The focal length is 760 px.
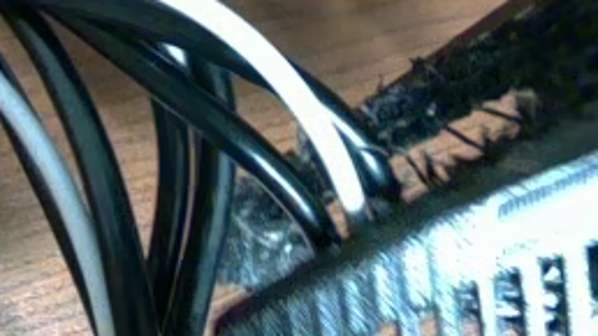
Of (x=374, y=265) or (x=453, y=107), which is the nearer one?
(x=374, y=265)

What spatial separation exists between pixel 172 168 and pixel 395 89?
0.048m

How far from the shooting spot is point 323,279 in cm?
9.6

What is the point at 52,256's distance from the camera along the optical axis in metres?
0.164

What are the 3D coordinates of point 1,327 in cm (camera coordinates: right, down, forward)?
(-6.5, 3.5, 15.7)

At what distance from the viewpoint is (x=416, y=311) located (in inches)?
3.77

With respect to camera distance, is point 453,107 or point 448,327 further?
point 453,107

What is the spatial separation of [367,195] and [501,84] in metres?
0.040

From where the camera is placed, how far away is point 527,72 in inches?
5.22

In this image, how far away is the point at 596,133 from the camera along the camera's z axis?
0.087 metres

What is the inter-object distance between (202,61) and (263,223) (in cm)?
3.8

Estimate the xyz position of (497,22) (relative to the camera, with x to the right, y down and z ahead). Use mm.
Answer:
(33, -25, 137)

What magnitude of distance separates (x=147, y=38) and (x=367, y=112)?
0.050 m

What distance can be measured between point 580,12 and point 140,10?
75 mm

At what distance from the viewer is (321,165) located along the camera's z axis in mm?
109

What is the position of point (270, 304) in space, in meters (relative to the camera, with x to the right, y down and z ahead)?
(-0.004, 0.018, 0.098)

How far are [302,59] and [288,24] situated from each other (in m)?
0.010

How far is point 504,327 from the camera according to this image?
9.8cm

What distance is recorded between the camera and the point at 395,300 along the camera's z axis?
9.5 cm

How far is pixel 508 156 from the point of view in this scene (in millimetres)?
91
